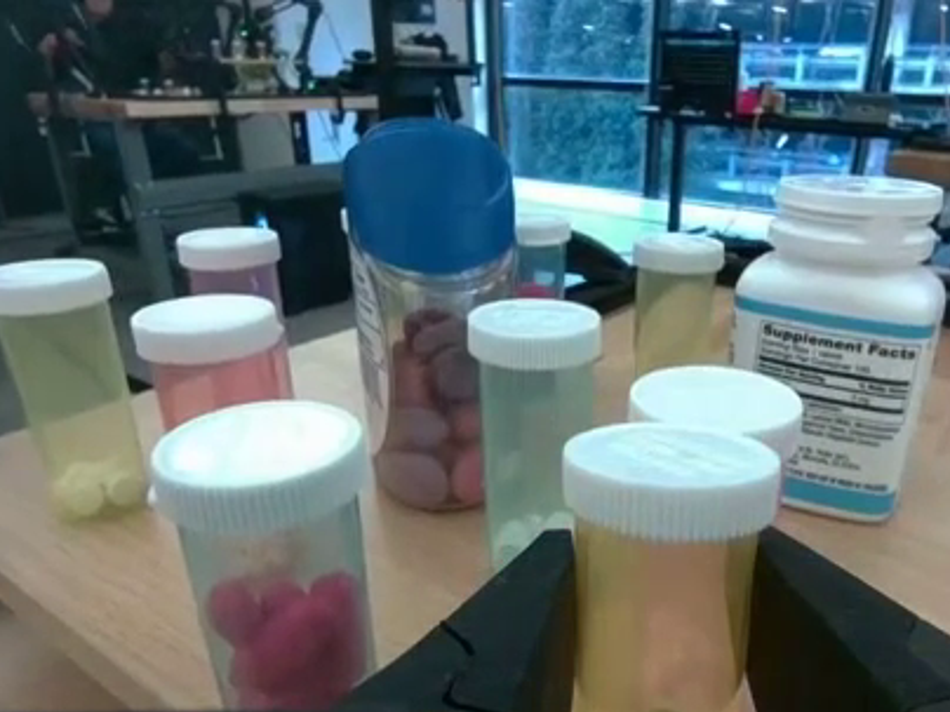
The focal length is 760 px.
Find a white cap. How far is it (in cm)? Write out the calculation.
Position in the image: (664, 482)
Opposite edges: (565, 482), (779, 482)
Size in the image = 779 − 565 = 214 px
Real size ≈ 2.5 cm
Depth = focal length × real size ÷ size in the image = 760 × 2.5 ÷ 214 = 8.9 cm
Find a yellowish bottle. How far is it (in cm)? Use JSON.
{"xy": [43, 297], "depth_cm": 16.9}
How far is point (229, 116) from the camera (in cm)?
276.7
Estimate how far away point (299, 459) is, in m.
0.098
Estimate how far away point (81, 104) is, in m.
2.622
